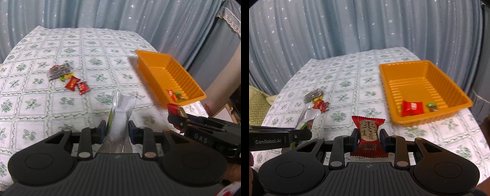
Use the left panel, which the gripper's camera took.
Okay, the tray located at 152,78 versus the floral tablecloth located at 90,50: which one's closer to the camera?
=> The tray is closest.
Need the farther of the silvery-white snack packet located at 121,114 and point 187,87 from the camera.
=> Point 187,87.
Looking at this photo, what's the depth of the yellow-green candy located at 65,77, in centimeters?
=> Roughly 31.1cm from the viewpoint.
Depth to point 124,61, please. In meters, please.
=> Close to 0.451m.
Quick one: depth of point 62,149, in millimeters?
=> Its depth is about 61mm.
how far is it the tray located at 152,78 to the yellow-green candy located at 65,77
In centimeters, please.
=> Straight line: 27.1cm.
